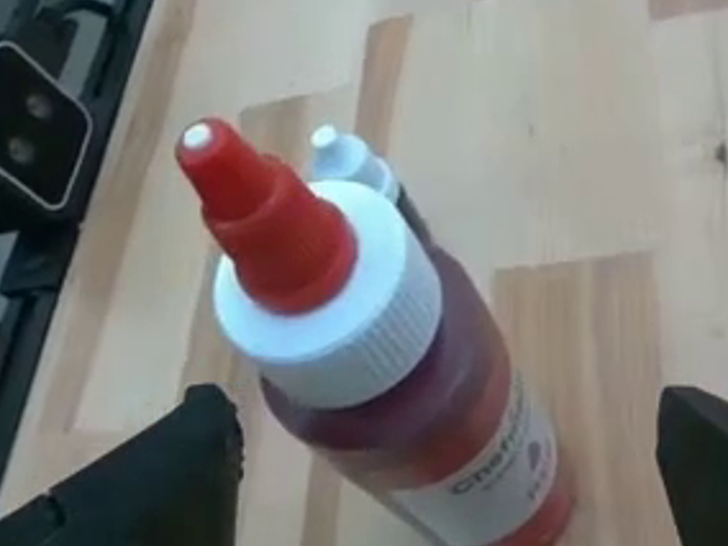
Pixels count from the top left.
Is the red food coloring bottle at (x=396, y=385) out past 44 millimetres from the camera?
Yes
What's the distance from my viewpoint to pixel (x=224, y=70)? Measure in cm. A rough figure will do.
29 centimetres
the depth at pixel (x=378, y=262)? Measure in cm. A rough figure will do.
10 centimetres
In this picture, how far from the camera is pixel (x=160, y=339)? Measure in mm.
240 millimetres
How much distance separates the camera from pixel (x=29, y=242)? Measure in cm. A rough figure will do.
28 centimetres
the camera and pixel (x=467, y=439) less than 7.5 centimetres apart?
No
